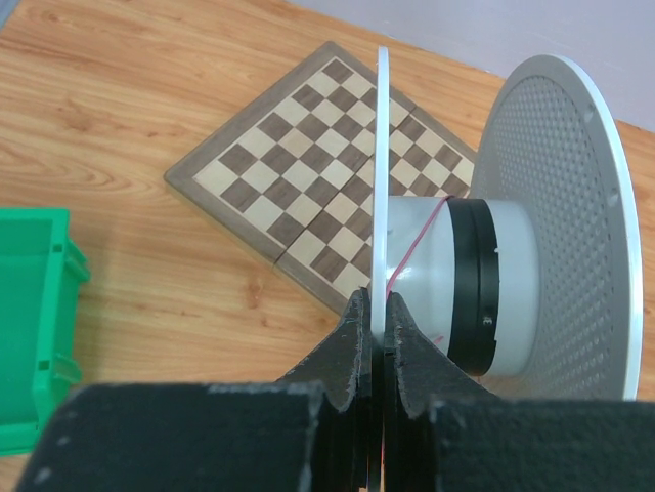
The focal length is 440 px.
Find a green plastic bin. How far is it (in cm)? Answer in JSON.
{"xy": [14, 272], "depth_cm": 39.1}
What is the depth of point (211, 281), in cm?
44.2
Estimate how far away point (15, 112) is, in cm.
44.3
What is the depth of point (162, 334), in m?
0.410
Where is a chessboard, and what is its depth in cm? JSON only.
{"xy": [276, 174], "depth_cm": 47.9}
